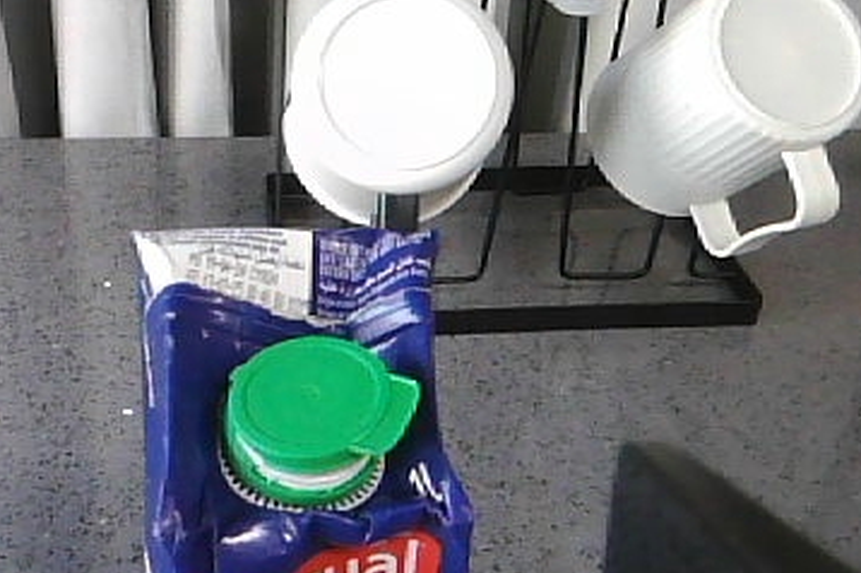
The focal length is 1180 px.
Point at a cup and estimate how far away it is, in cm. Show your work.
Pixel: (734, 95)
Edge pixels: (672, 20), (824, 220)
Apparent size = √((824 - 672)² + (220 - 20)²) = 251 px
Real size ≈ 9.9 cm
Depth = focal length · real size / apparent size = 1180 · 9.9 / 251 = 46.5 cm
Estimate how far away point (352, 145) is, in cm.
44.4
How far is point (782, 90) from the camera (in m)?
0.465
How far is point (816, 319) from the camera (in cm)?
56.9
